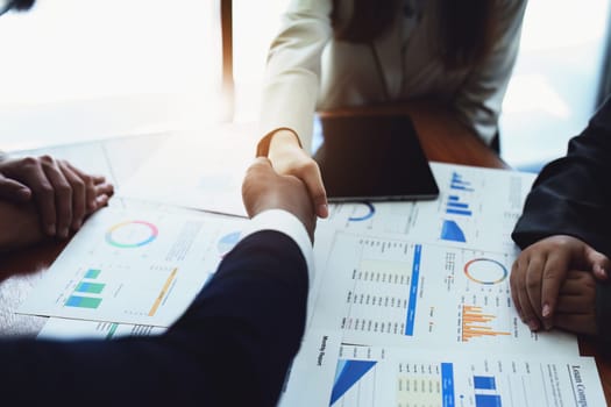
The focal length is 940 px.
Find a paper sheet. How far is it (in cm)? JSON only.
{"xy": [133, 266], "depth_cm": 123.8}
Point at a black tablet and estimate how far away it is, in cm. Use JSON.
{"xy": [373, 159], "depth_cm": 145.3}
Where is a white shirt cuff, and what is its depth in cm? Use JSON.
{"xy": [288, 229], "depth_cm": 104.6}
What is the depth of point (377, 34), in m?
1.638
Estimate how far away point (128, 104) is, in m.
1.841
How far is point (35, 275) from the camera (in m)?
1.232
